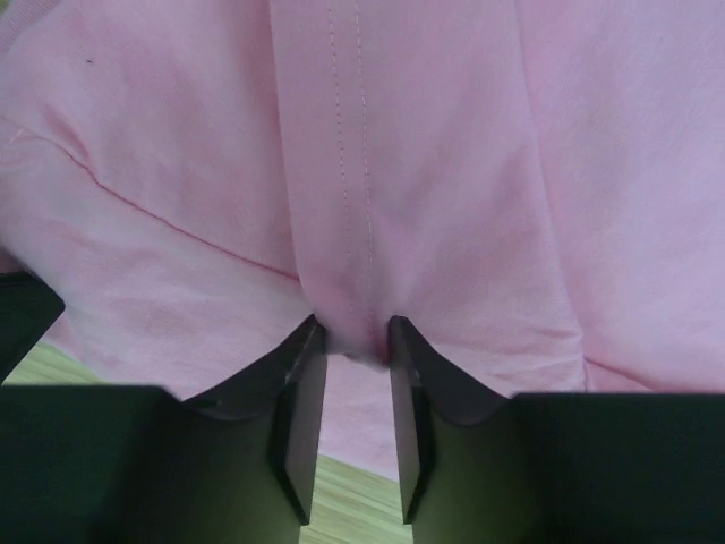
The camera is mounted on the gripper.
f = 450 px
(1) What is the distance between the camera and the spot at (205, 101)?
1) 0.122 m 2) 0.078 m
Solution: 1
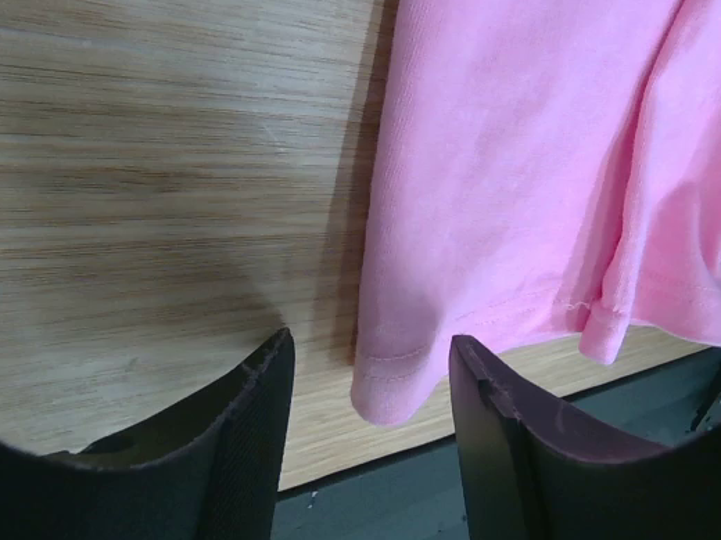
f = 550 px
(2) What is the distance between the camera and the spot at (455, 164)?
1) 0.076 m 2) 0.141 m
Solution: 2
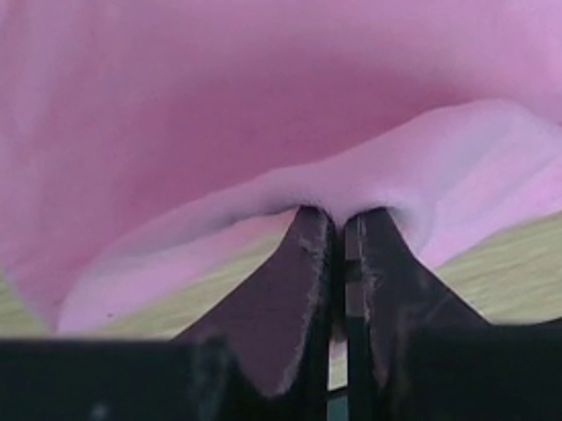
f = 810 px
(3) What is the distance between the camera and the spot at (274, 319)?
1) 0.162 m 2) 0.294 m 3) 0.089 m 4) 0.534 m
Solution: 3
